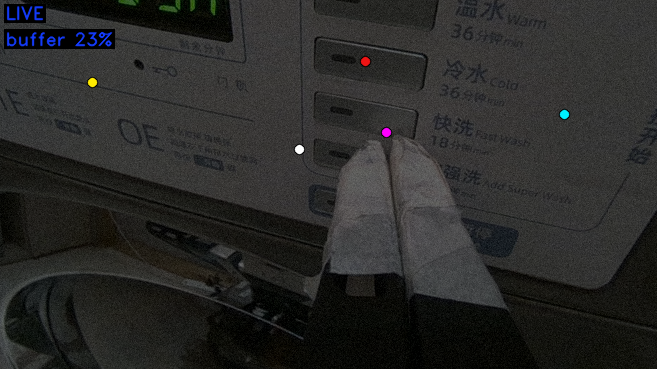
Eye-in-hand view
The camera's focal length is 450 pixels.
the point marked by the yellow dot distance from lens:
0.165 metres
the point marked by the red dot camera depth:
0.128 metres
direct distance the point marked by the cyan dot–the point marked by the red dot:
0.057 metres
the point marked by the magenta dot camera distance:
0.137 metres
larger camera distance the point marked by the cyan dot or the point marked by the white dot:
the point marked by the white dot
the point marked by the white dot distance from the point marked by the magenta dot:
0.031 metres
